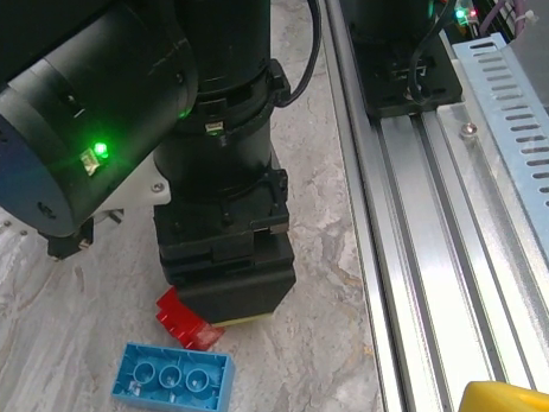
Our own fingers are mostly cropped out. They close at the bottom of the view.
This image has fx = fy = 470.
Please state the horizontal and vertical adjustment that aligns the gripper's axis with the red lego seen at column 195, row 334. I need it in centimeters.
1.6 cm to the left, 9.5 cm down.

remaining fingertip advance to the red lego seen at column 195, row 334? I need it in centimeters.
14.7 cm.

